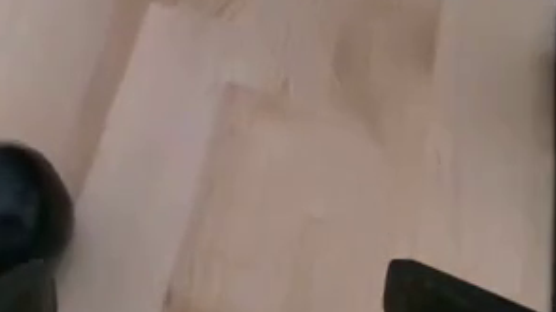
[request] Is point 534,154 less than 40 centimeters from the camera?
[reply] yes
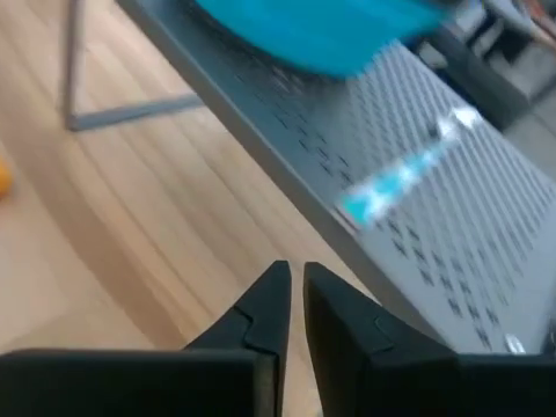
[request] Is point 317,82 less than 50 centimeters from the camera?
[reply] yes
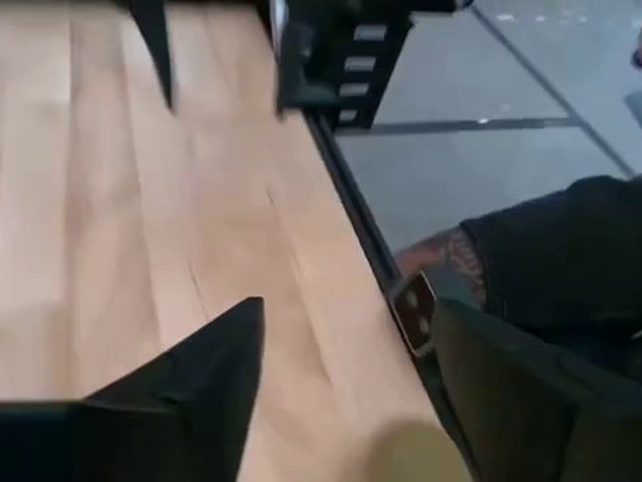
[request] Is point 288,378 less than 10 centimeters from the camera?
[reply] no
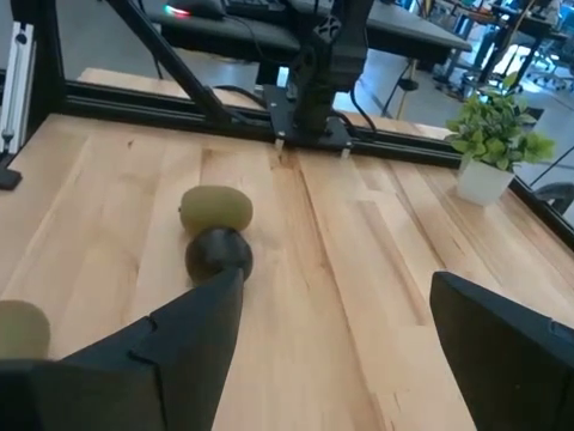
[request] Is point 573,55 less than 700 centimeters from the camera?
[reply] yes
